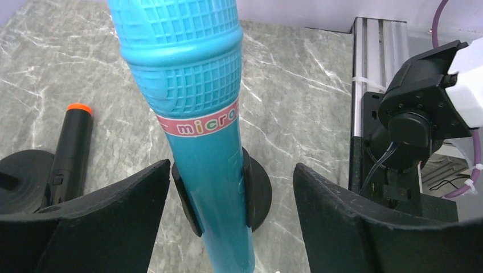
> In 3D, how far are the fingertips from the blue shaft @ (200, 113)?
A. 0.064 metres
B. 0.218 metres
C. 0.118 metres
A
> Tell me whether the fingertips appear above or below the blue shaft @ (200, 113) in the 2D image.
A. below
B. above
A
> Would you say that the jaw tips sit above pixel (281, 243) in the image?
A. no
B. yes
B
